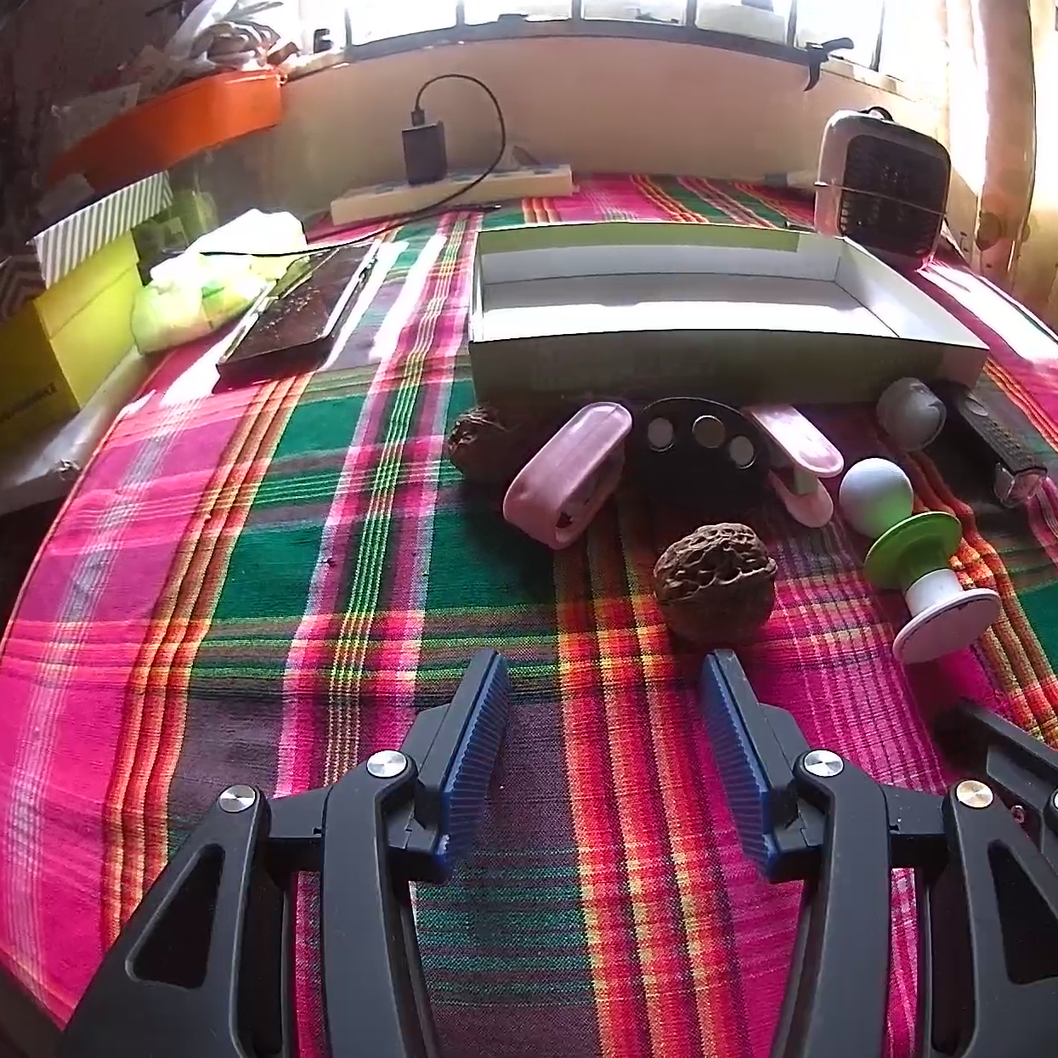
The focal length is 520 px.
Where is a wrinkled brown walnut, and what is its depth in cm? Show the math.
Pixel: (716, 580)
Edge pixels: (665, 618), (768, 555)
Size in the image = √((768 - 665)² + (618 - 555)²) = 121 px
True size ≈ 3.0 cm
Distance = focal length × true size / size in the image = 520 × 3.0 / 121 = 12.9 cm
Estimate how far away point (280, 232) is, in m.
0.298
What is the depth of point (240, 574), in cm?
14.4
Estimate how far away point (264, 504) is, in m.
0.164
